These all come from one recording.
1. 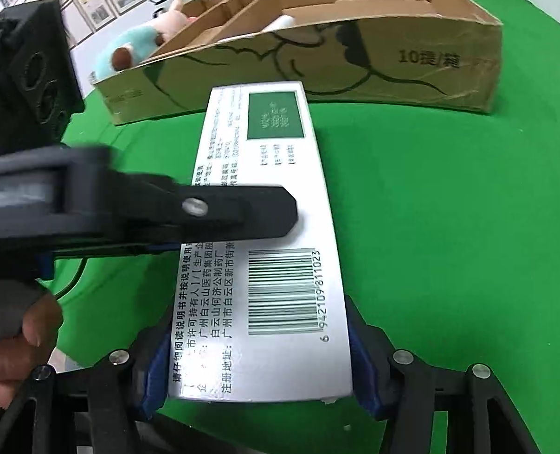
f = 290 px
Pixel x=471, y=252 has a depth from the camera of 12 cm.
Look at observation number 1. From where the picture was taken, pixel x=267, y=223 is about 10 cm away.
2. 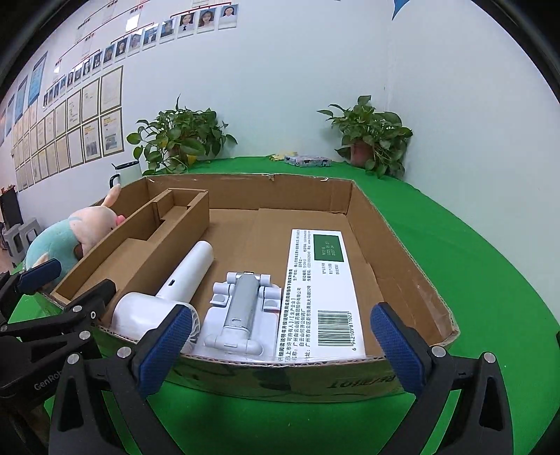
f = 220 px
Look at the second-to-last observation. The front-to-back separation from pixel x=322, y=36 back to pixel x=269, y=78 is 4 cm.
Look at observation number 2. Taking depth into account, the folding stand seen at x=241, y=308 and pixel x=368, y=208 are 21 cm apart.
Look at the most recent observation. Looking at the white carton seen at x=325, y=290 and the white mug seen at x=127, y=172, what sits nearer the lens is the white carton.
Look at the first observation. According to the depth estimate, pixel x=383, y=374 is 7 cm from the camera.
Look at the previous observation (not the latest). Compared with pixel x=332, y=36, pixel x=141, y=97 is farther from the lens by 9 cm.
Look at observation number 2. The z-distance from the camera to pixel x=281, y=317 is 17 cm.
